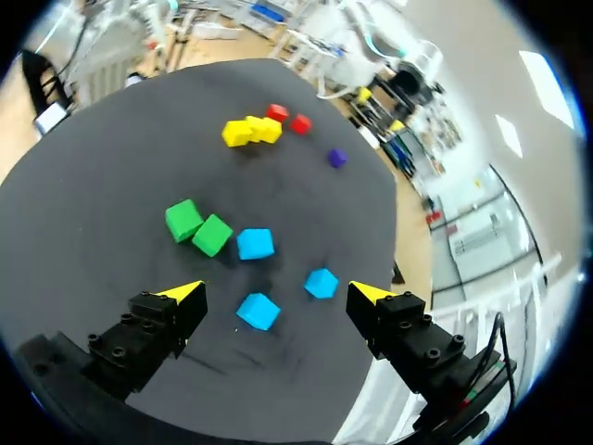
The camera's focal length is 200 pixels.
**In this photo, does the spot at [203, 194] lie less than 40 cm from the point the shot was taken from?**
Yes

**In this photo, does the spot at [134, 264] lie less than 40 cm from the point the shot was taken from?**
Yes

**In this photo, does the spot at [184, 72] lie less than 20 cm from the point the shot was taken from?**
No

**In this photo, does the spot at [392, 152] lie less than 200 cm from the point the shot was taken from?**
No

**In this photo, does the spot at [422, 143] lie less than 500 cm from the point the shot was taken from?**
Yes

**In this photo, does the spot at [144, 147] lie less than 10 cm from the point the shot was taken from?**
No

